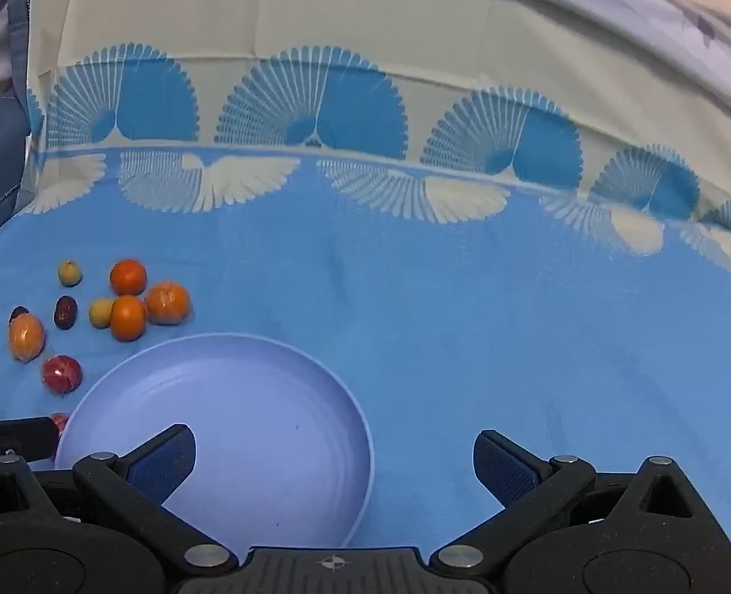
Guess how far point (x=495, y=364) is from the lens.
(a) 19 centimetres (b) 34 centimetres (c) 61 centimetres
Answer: b
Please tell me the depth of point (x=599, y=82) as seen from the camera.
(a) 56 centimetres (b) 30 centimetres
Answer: a
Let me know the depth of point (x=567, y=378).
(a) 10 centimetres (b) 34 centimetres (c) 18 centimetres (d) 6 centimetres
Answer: b
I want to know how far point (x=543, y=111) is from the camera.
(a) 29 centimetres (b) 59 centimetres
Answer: b
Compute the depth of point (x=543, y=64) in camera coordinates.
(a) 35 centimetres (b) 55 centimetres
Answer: b
